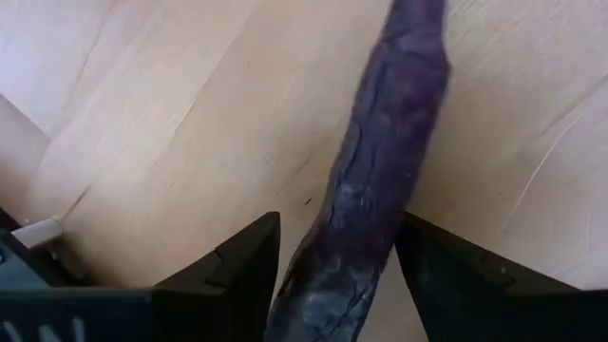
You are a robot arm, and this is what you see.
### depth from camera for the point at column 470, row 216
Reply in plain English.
About 107 mm from the camera.

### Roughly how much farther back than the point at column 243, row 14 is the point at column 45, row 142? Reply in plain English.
23 mm, approximately.

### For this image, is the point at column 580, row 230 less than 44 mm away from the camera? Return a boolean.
False

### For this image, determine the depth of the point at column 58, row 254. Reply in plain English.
Maybe 139 mm.

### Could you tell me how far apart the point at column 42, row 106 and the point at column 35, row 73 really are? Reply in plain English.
About 13 mm, straight-line.

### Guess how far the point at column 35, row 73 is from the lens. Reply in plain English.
Roughly 121 mm.

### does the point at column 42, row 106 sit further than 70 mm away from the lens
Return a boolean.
True

